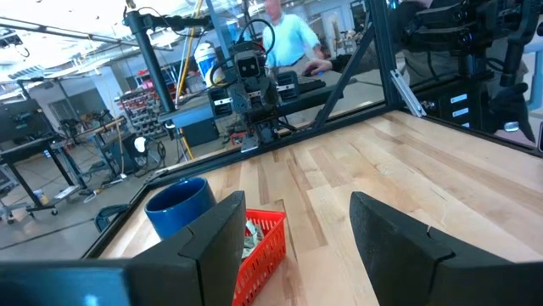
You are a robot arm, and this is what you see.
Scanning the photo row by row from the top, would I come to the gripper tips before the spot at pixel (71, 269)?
Yes.
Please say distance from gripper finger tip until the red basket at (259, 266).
24.0 cm away.
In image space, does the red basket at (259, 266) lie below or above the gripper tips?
The red basket at (259, 266) appears below the gripper tips in the shot.
